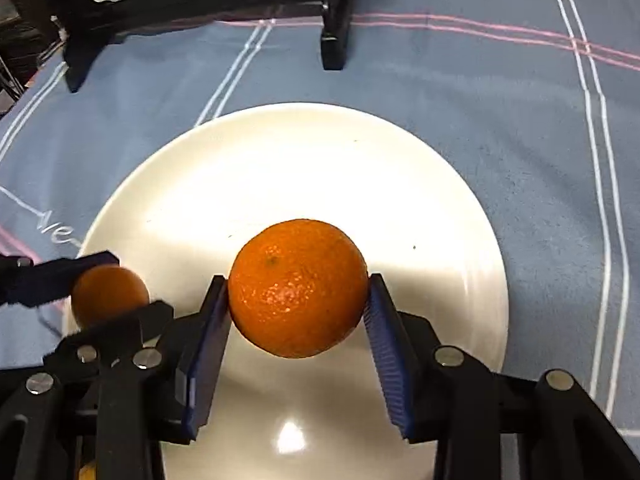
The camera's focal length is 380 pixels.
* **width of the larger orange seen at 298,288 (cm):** 4.3
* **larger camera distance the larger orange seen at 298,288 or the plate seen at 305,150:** plate
